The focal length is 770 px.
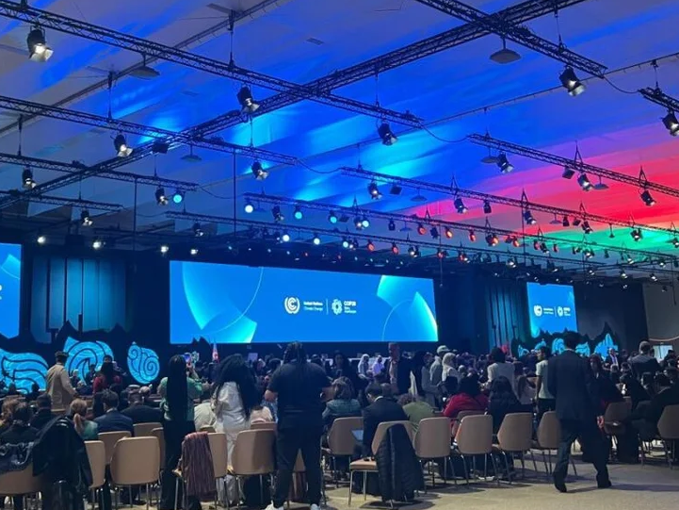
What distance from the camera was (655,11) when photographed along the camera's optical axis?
9065 millimetres

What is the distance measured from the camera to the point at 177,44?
9.68 metres

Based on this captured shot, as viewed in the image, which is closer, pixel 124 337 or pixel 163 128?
pixel 163 128

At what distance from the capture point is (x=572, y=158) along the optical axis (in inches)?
602

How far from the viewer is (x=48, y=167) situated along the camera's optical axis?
13123mm

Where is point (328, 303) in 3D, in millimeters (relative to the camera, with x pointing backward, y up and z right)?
(-22750, -1396, -363)

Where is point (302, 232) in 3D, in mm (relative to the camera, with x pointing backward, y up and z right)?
(-21236, 636, -1037)

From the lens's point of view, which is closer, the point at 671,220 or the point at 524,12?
the point at 524,12

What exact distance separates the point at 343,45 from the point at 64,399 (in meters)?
5.93

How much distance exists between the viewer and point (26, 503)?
7.62 m

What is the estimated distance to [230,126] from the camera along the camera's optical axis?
12.1m

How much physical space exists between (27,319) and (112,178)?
18.3 feet

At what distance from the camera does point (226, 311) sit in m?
20.4

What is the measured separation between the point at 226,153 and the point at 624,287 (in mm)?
26728

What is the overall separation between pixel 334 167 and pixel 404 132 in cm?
227

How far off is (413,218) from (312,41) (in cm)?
1011

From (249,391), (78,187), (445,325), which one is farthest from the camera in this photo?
(445,325)

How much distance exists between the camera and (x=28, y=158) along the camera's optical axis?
12398mm

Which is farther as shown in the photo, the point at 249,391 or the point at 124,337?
the point at 124,337

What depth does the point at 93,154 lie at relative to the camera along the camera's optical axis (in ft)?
44.1

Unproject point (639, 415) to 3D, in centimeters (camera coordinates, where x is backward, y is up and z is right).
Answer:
(-995, -194, 365)

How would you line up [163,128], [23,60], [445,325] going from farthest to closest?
[445,325], [163,128], [23,60]

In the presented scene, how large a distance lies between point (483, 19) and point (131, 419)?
5710 mm
